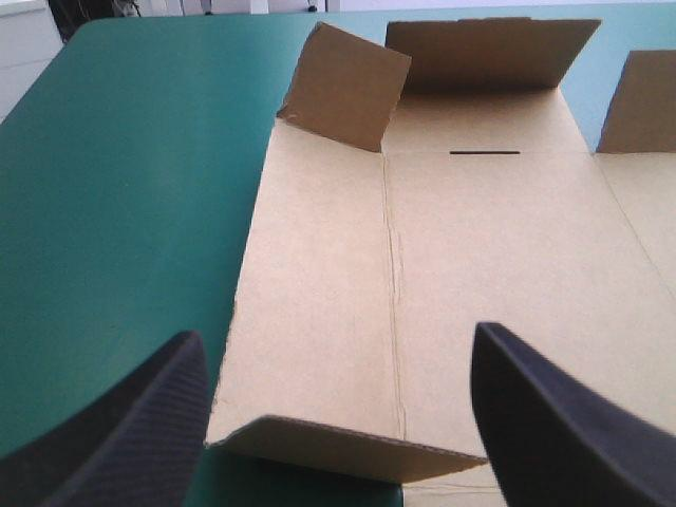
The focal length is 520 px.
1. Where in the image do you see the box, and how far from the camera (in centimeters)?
x=475, y=265, 35.5 centimeters
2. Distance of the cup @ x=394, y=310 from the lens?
The camera can't see the cup from here.
